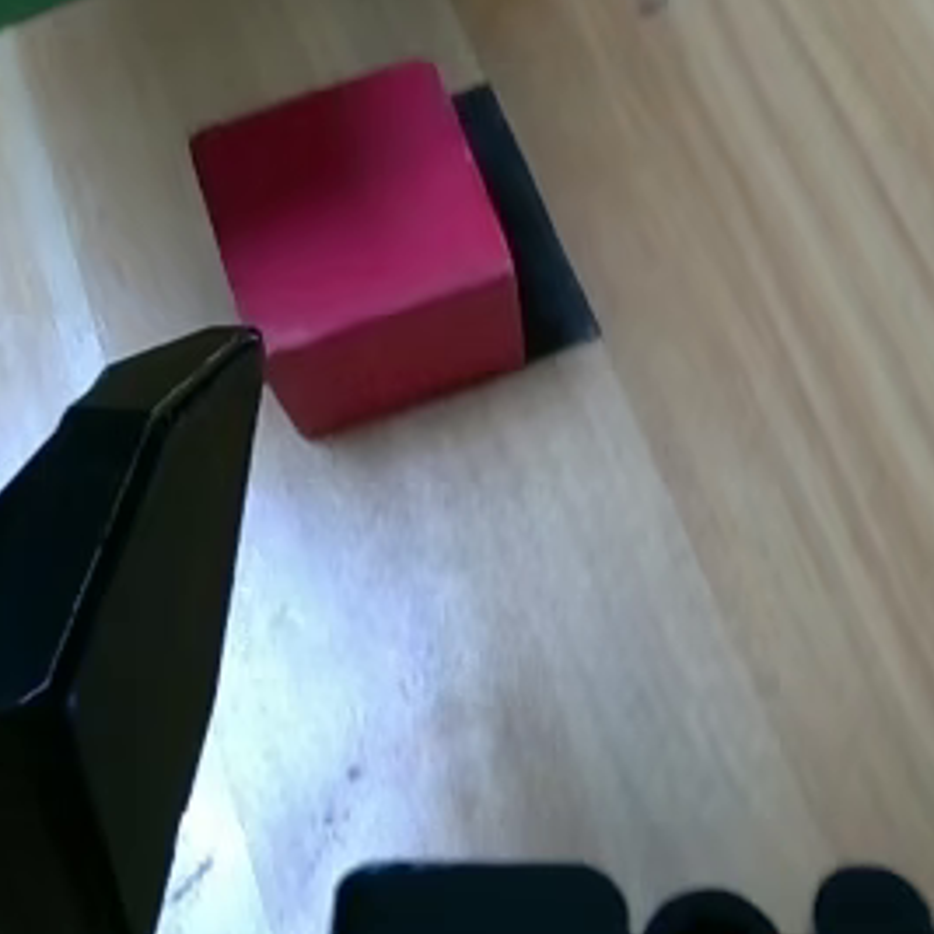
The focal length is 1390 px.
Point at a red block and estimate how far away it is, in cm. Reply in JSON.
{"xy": [365, 260], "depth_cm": 20.3}
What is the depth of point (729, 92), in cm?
25.5
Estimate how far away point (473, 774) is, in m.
0.207
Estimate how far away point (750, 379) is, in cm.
23.1
